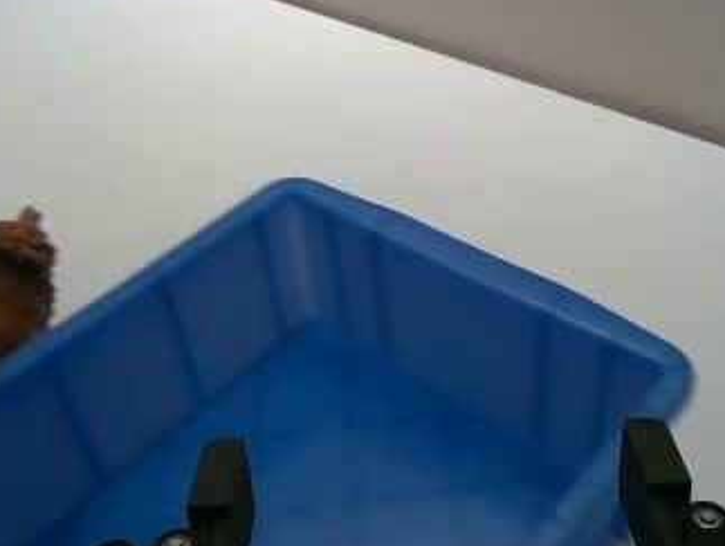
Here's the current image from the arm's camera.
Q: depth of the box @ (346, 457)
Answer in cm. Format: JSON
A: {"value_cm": 33.6}
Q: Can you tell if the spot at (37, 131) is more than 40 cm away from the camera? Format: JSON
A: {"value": true}
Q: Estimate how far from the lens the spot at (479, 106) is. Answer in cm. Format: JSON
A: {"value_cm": 51.3}
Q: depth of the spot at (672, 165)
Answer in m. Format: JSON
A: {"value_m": 0.456}
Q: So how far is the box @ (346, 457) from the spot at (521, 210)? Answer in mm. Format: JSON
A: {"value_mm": 170}
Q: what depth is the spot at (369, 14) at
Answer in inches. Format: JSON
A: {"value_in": 23.6}
